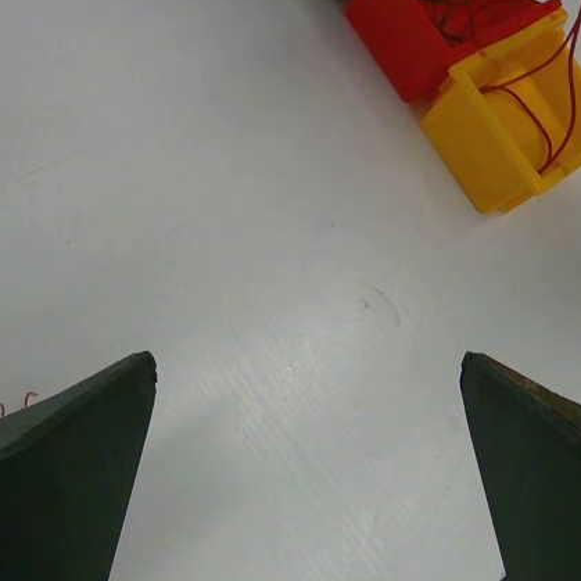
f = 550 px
tool tip to the red bin at 387,13 ... 15.1 inches
camera depth of the yellow plastic bin at 486,137 ... 16.5 inches
the yellow plastic bin at 486,137 lateral position vs fingertips ... right: 5.3 inches
